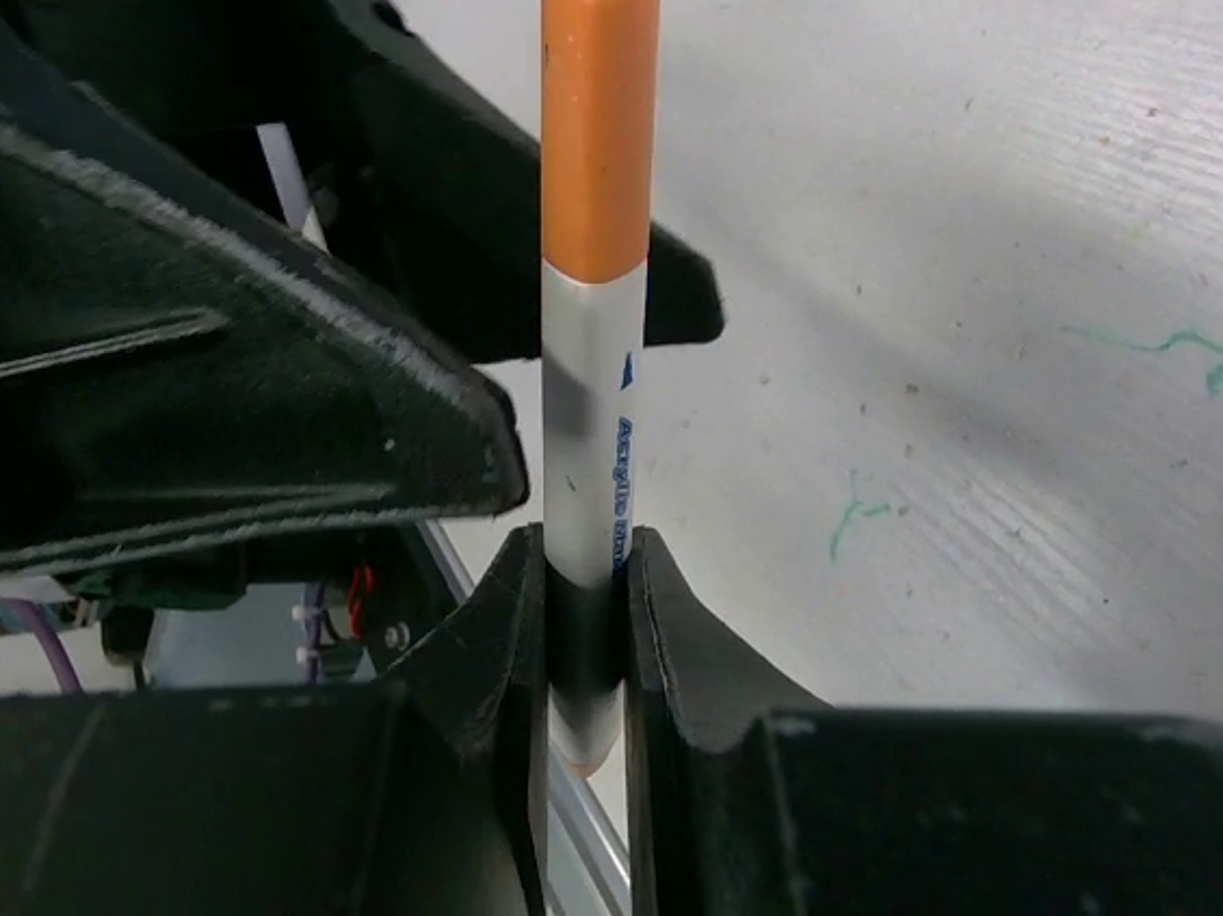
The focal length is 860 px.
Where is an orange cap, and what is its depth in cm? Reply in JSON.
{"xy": [600, 22], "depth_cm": 8.1}
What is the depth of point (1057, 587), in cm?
18.9
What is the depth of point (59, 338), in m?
0.10
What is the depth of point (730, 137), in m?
0.28
